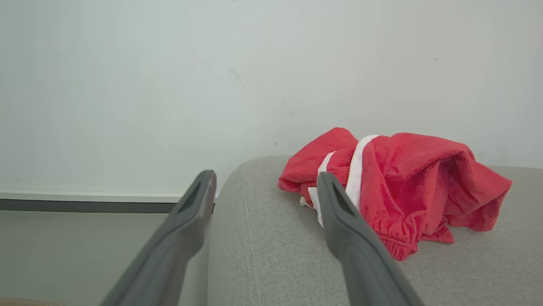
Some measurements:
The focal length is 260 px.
Point 299,246 vs point 466,135, which is nearer the lens?
point 299,246
what's the real distance point 299,246 to point 478,107
84.0 centimetres
Checking: how far is point 191,81 from my camera right now?
62.1 centimetres
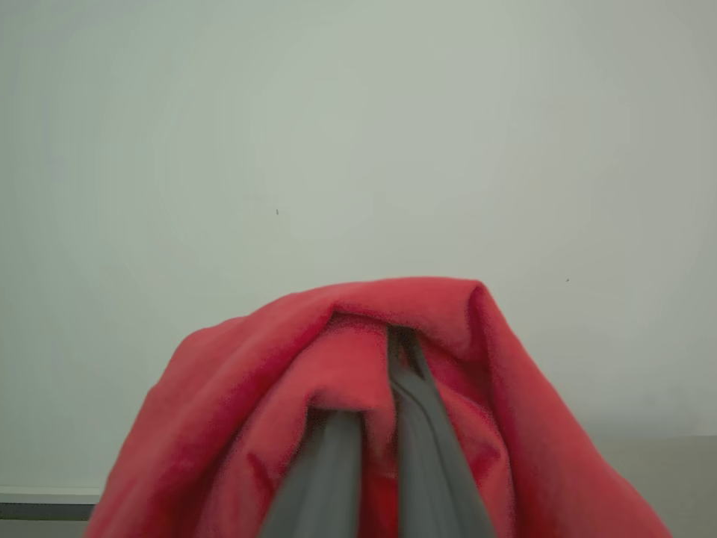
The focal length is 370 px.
what's the real distance point 23,446 to point 624,180
113.5 centimetres
Checking: how far is point 482,215 from my camera right now?
61.2 centimetres
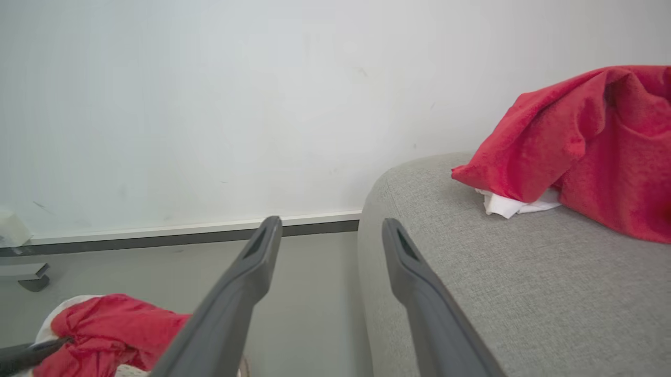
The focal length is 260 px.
what's the real distance point 441,117 to point 80,137
84.3 centimetres
Checking: how far is point 278,174 from my camera right now?
65.4 centimetres
